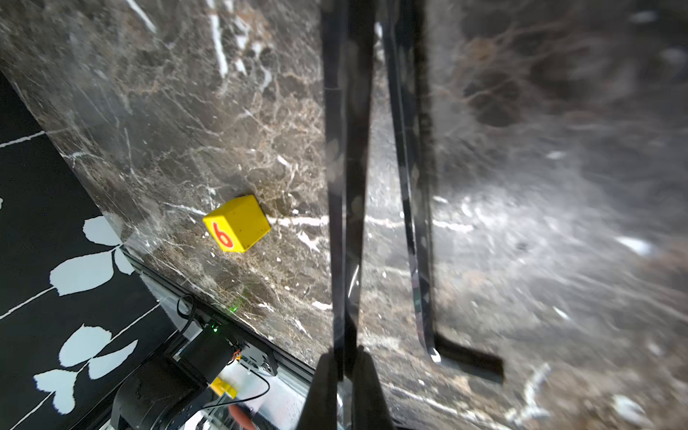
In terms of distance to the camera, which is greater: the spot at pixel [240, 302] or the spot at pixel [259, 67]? The spot at pixel [240, 302]
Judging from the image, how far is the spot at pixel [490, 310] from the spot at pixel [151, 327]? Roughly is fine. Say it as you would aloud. Seventy-six centimetres
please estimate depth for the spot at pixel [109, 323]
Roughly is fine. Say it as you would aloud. Fifty-two centimetres
